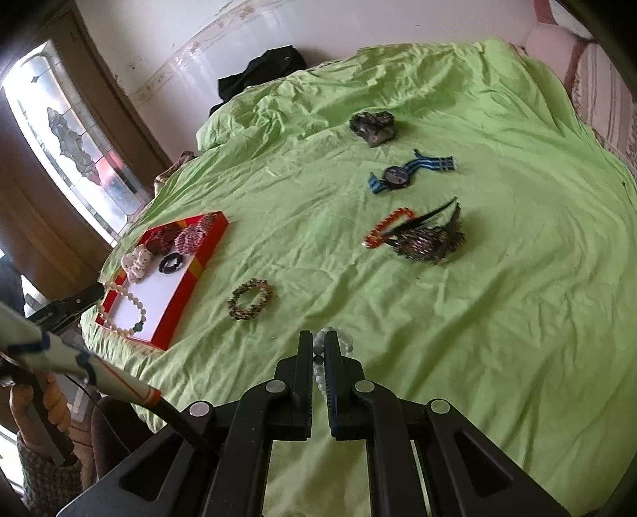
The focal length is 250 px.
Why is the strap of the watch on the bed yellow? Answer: It isn't yellow; the strap is blue.
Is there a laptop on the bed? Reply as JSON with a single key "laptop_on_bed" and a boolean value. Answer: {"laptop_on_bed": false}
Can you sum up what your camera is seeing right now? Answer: My black gripper is over a bed with a rumpled green sheet, where bracelets, a blue watch and other small accessories are scattered, some of them in a red-edged box.
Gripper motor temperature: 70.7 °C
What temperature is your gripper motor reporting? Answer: 70.7 °C
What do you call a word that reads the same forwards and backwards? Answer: A palindrome
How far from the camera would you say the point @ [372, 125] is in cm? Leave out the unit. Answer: 40.4
